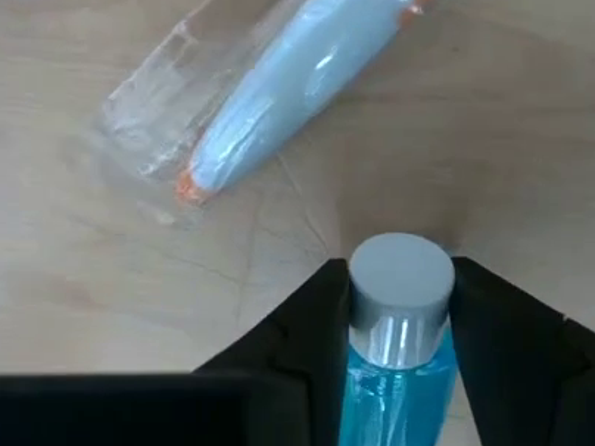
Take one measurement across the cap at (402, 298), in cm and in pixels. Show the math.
Physical size ≈ 2.9 cm
Opposite edges: (402, 234), (402, 368)
Size in the image = 368 − 234 = 134 px
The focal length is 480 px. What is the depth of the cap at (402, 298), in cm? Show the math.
Distance from the camera = focal length × physical size / size in the image = 480 × 2.9 / 134 = 10.4 cm
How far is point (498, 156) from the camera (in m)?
0.11
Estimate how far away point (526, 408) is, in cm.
6.7
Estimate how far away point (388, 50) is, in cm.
9.3
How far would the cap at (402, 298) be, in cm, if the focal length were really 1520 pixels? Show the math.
Distance from the camera = focal length × physical size / size in the image = 1520 × 2.9 / 134 = 32.9 cm
